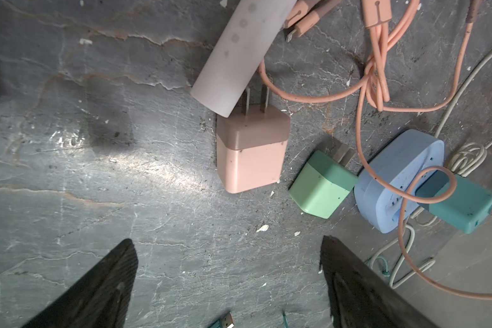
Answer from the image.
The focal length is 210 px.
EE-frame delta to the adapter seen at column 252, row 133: 1 cm to the right, 3 cm up, 4 cm forward
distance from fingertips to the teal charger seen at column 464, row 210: 25 cm
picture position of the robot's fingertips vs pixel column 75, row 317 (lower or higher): higher
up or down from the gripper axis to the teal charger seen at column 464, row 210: down
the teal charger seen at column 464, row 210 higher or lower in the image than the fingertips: higher
